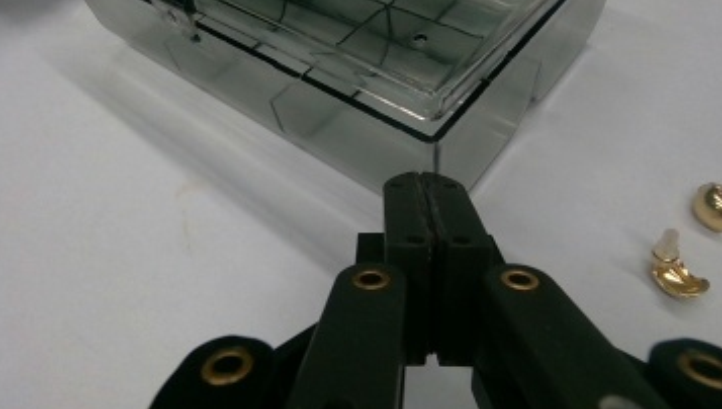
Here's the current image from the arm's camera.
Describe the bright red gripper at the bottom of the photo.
The gripper at the bottom is actually black, with brass-coloured rings at its joints.
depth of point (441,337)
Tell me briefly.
That's 7.7 cm.
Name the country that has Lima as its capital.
Lima is the capital of Peru.
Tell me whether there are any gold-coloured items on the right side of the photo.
Yes, there are shiny gold-coloured items near the right edge.
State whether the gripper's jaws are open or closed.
The gripper's jaws are closed, with their tips pressed together.
